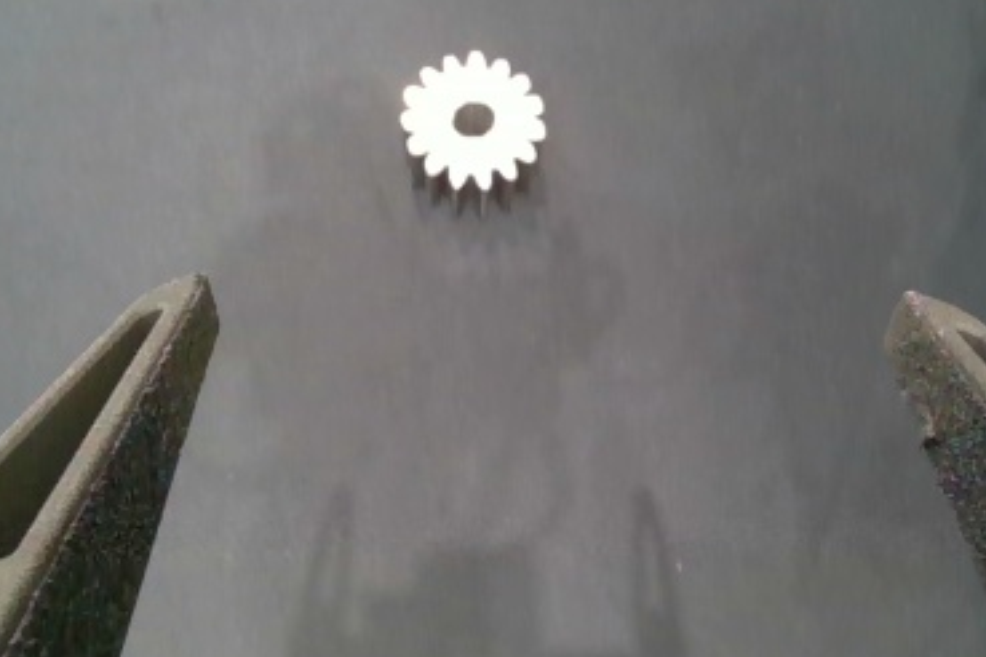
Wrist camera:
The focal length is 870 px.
1. How wide does the gear near column 471, row 124 measure in millimetres? Format: JSON
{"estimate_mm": 48}
2. Tell me the distance between the camera and the gear near column 471, row 124. [millimetres] Format: JSON
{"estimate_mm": 315}
